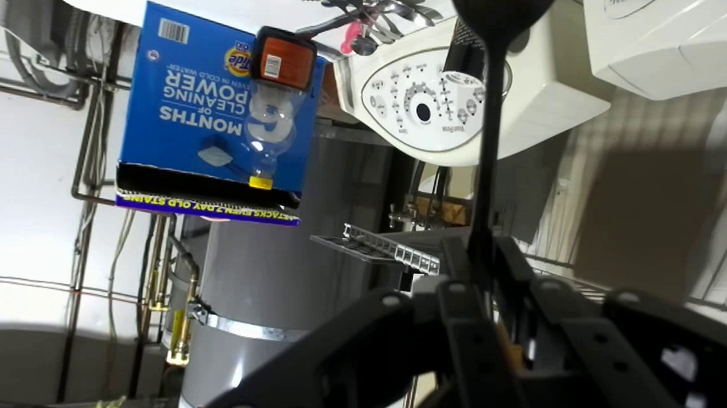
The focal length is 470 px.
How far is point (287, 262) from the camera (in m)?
1.24
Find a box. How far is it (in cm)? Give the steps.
Position in the image: (186, 153)
Opposite edges: (204, 215), (235, 29)
Size in the image = sqrt((235 - 204)**2 + (215 - 29)**2) = 189 px
Real size ~ 31.0 cm
Distance from the camera = focal length * real size / size in the image = 470 * 31.0 / 189 = 77.1 cm
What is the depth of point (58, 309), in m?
2.01
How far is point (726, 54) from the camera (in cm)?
32.6
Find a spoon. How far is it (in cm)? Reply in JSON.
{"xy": [503, 1], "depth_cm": 15.7}
